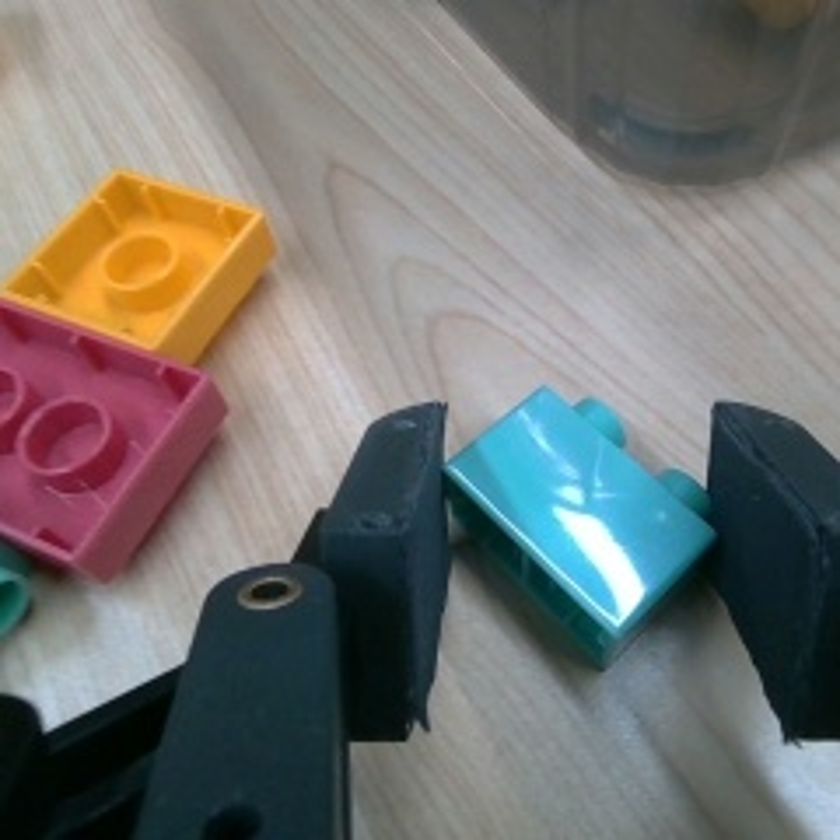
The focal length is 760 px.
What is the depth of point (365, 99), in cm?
16.6
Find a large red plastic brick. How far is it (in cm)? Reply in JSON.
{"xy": [19, 418], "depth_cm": 11.2}
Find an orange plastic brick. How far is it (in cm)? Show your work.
Location: (148, 264)
Edges: (58, 227), (242, 294)
Size in pixels = √((242 - 58)² + (294 - 227)²) = 196 px
Physical size ≈ 3.3 cm
Distance = focal length · physical size / size in pixels = 760 · 3.3 / 196 = 12.8 cm
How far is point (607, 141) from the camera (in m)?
0.148
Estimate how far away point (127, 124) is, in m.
0.164
